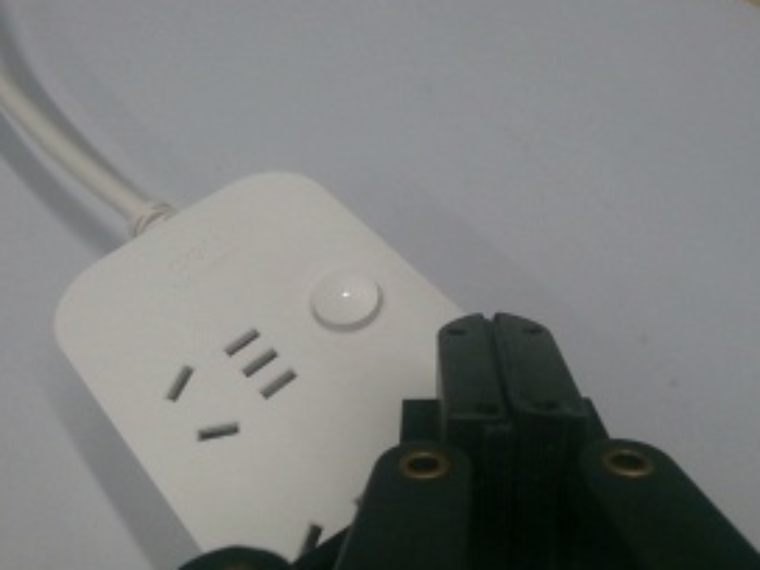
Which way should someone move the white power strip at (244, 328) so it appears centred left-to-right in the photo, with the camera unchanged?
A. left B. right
B
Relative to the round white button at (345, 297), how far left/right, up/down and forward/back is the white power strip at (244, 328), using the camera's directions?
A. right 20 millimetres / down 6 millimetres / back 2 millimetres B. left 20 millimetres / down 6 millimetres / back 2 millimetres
B
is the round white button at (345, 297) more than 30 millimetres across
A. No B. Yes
A
